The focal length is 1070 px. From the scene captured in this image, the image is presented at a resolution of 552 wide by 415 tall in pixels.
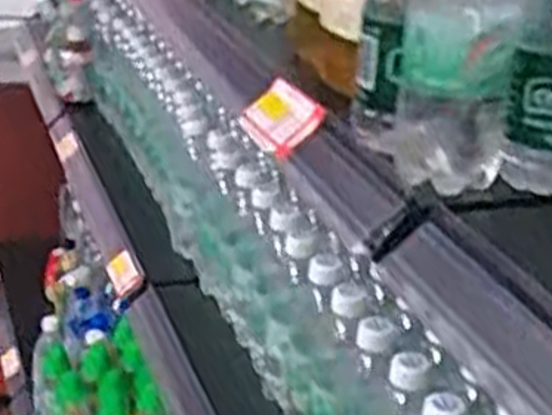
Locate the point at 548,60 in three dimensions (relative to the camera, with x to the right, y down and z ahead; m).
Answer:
(0.145, -0.079, 0.581)

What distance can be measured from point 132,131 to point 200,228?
0.305m

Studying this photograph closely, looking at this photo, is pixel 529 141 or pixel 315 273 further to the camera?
pixel 315 273

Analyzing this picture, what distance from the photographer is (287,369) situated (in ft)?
3.335

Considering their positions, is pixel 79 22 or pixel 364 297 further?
pixel 79 22

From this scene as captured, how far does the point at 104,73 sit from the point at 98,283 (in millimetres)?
409

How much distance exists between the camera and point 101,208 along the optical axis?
206.4cm

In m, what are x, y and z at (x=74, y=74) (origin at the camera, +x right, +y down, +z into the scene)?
(-0.364, -0.240, 1.935)

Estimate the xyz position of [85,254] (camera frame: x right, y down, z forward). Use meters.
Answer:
(-0.386, 0.094, 2.157)

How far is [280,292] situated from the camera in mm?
1053

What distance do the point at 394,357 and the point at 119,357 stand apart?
1.000 metres

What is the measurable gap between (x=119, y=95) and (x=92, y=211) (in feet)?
1.407

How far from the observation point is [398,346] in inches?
33.48

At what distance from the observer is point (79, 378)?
173.8 centimetres

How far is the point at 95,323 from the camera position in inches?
75.44

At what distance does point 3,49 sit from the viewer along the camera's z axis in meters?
2.794

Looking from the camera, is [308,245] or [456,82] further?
[308,245]

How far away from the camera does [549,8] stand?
0.572 metres

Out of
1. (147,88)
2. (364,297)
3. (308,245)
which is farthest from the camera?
(147,88)

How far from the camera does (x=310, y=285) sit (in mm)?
996

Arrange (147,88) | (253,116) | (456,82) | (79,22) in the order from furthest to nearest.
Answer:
(79,22)
(147,88)
(253,116)
(456,82)

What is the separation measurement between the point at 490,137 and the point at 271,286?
51.6cm

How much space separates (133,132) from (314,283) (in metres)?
0.643
